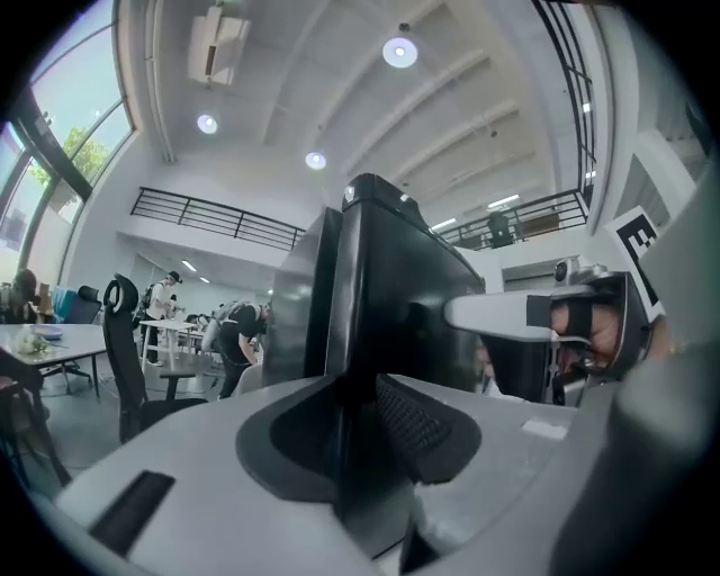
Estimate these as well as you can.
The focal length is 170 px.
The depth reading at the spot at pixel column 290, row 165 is 14.4 ft.
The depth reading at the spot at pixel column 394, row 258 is 0.4 ft.
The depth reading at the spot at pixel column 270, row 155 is 13.1 ft.
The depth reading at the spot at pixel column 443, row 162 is 13.9 ft.
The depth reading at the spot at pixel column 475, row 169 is 13.5 ft.
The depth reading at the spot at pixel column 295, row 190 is 14.9 ft.
